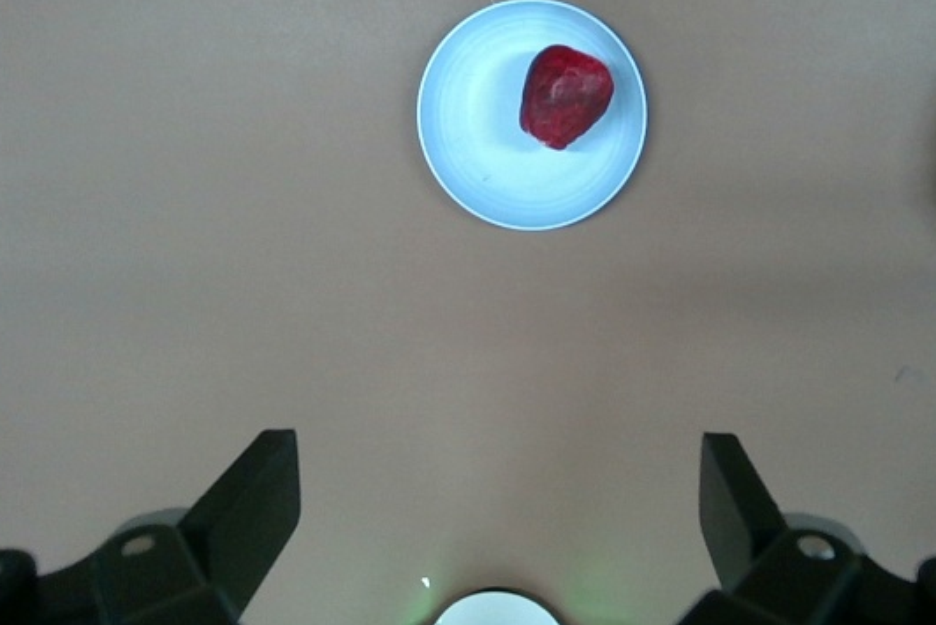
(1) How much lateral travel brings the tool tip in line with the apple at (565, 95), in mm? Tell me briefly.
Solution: 27 millimeters to the right, approximately.
